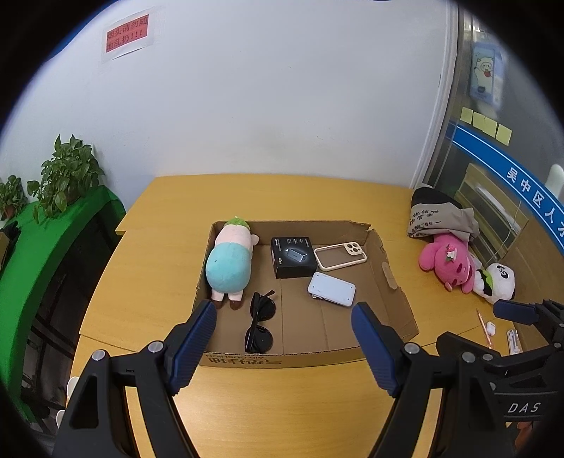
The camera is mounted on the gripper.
width (the teal plush at (228,266)) (centimeters) ... 9.3
the cardboard box at (312,331) ↔ the teal plush at (228,266) distance (centimeters) ... 22.1
camera range to the pink plush at (447,255) (centimeters) ... 49.2
